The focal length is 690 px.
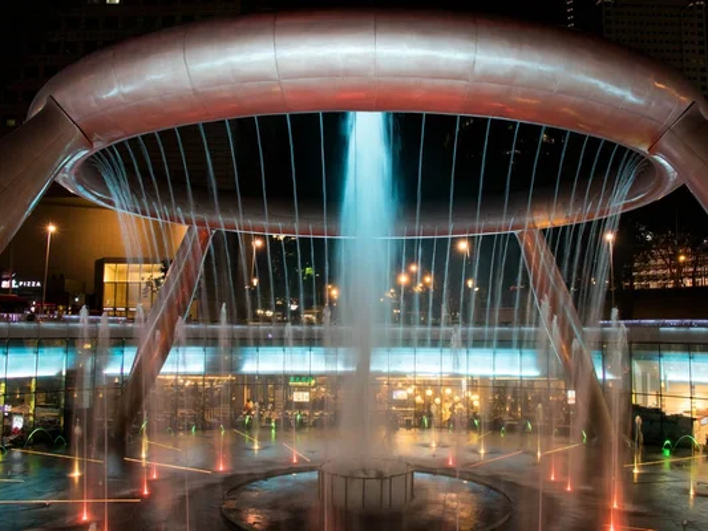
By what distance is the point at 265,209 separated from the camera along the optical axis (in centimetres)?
2853

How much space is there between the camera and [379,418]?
125 ft

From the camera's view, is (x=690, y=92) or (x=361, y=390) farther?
(x=361, y=390)

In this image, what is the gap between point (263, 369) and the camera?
38.5 meters

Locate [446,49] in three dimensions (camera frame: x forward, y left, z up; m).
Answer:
(12.57, -1.71, 3.96)

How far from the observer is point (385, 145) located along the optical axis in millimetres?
23296

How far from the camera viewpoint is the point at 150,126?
562 inches

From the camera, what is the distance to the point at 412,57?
1258 centimetres

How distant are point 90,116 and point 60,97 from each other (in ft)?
2.34

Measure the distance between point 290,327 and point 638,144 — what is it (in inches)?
999

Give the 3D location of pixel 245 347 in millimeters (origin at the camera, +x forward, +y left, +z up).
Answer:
(38381, 6055, -4549)

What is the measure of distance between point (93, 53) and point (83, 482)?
1395 centimetres

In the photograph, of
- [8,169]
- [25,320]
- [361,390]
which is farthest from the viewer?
[25,320]

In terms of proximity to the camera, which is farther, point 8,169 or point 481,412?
point 481,412

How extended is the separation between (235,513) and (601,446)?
17.8 meters

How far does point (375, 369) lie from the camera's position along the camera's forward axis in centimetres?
3836

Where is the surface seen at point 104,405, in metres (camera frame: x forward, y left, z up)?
(36.21, 13.05, -7.33)

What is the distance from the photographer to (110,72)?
13.3 m

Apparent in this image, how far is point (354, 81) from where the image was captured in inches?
510

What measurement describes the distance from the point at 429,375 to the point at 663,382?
39.8 feet

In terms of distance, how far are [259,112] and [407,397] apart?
28.2 meters

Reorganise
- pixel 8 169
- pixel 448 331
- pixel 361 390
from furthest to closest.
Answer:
pixel 448 331, pixel 361 390, pixel 8 169

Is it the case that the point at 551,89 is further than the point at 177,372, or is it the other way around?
the point at 177,372
